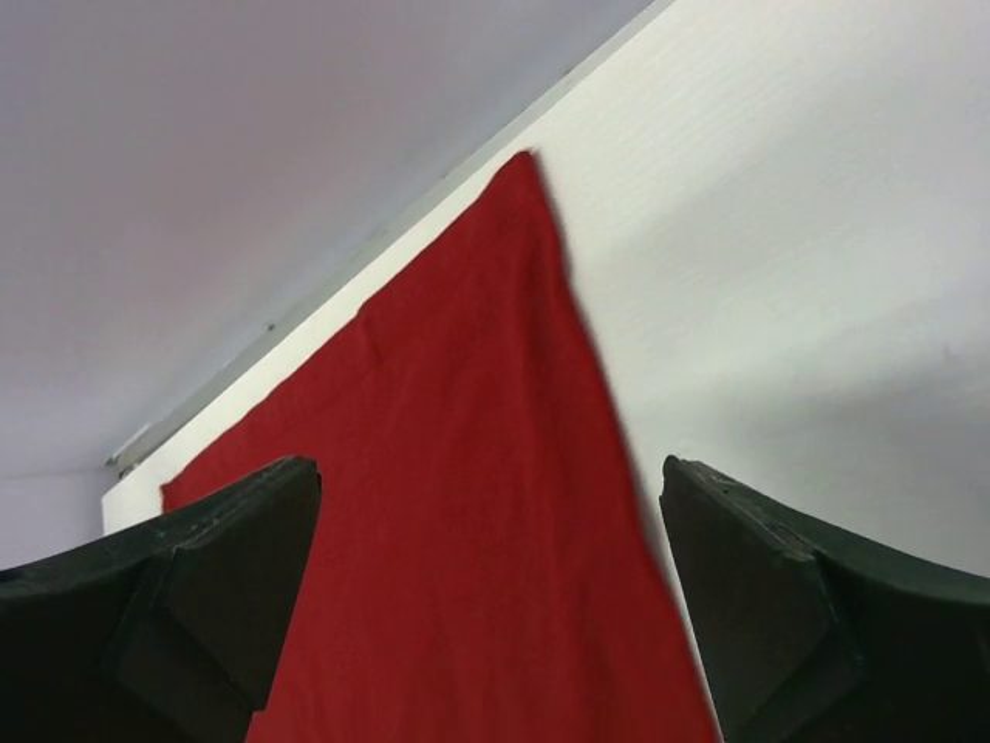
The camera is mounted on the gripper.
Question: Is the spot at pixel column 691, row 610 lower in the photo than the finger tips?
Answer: Yes.

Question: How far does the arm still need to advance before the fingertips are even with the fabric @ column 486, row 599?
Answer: 0.3 in.

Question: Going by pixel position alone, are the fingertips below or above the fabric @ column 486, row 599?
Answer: Above.

